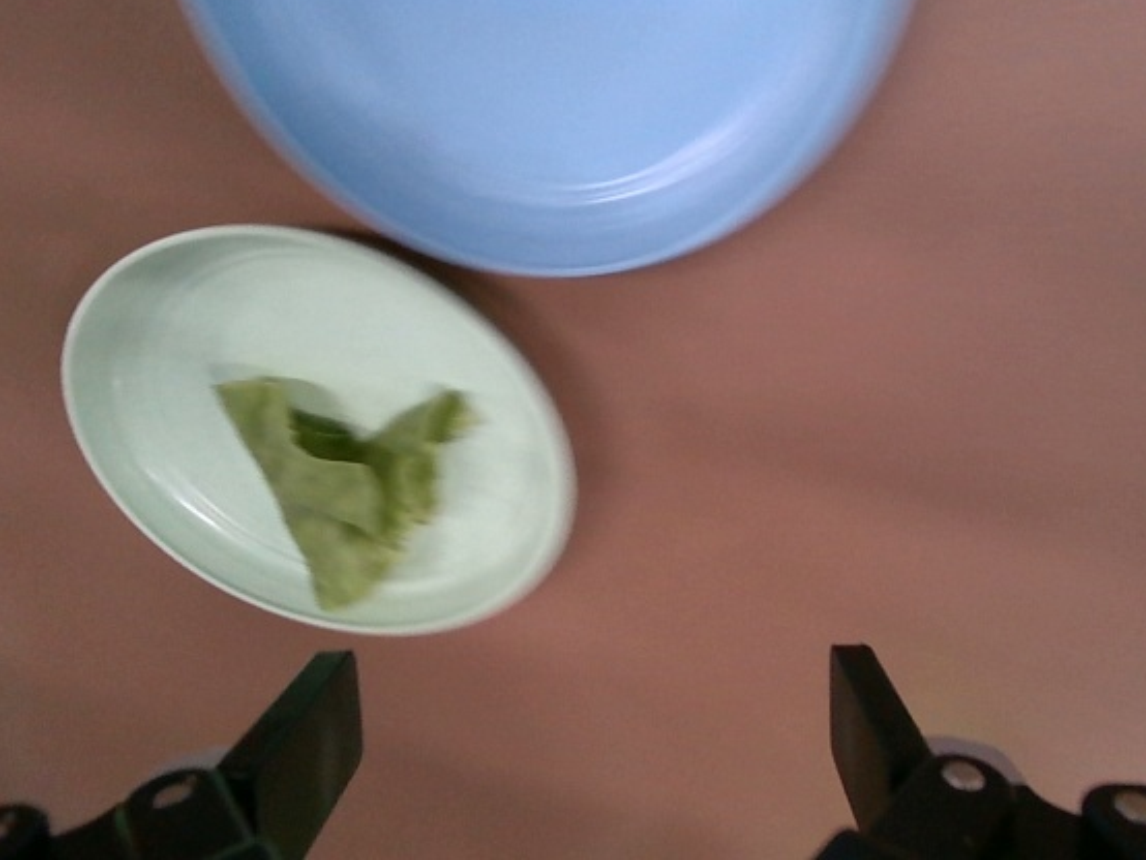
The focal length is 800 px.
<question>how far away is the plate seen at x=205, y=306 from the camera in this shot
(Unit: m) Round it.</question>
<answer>0.31m</answer>
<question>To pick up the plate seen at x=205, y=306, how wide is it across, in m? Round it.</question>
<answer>0.20m</answer>
